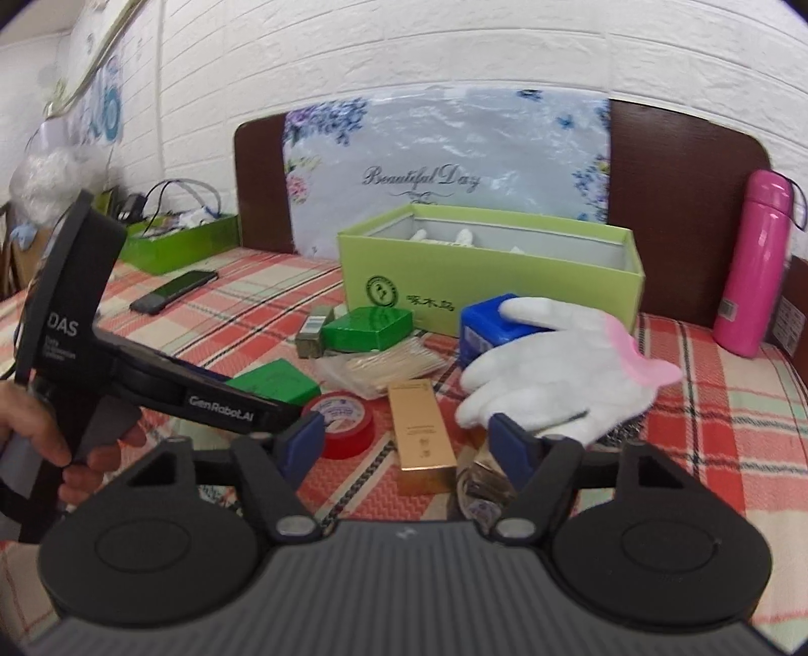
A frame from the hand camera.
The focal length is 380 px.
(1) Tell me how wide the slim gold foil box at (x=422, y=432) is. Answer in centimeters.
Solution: 3.1 cm
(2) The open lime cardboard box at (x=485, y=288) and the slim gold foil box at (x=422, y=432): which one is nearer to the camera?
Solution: the slim gold foil box
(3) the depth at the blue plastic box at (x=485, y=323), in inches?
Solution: 10.2 in
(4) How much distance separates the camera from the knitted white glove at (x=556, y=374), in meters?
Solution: 0.203 m
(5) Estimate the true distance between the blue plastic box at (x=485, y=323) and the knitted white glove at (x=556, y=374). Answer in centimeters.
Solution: 7.0 cm
